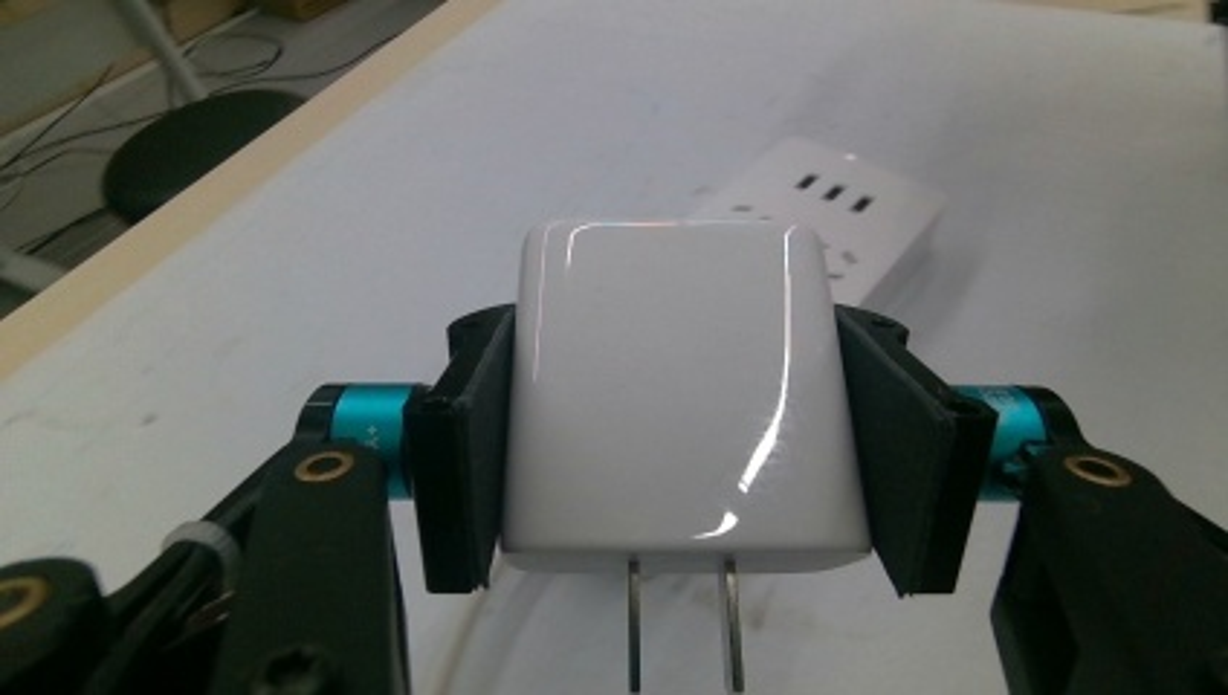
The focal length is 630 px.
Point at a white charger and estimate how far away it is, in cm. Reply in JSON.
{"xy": [684, 453], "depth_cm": 9.0}
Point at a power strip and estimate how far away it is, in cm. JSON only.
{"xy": [812, 186], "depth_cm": 29.2}
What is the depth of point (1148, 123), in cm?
34.6
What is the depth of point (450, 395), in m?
0.078
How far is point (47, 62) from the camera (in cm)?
140.1
